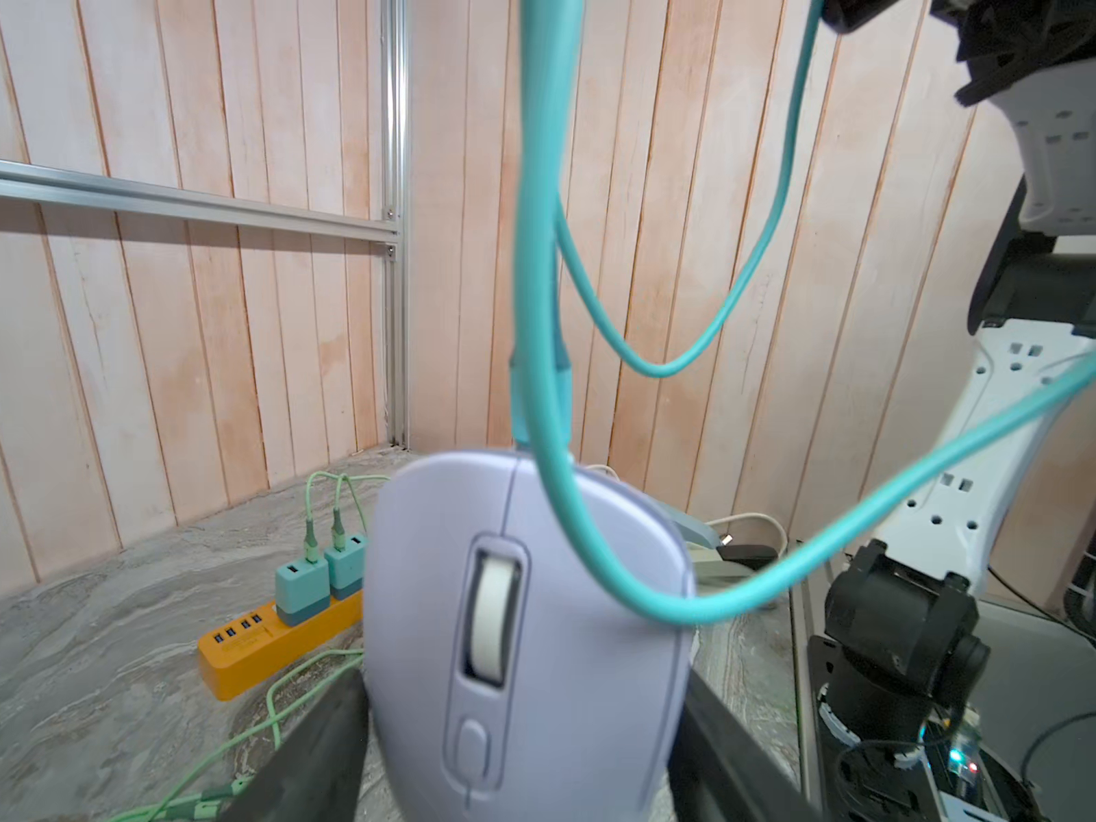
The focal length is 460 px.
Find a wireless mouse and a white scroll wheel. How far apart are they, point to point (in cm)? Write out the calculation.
Wireless mouse: pixel (525, 683), depth ~ 7.0 cm
White scroll wheel: pixel (497, 580), depth ~ 7.0 cm
Difference across the image ~ 1.5 cm
Depth difference = 7.0 - 7.0 = 0.0 cm
Straight-line distance = sqrt(difference across the image**2 + depth difference**2) = sqrt(1.5**2 + 0.0**2) = 1.5 cm
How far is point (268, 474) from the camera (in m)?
0.722
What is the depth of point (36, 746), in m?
0.324
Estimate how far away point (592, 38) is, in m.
0.635
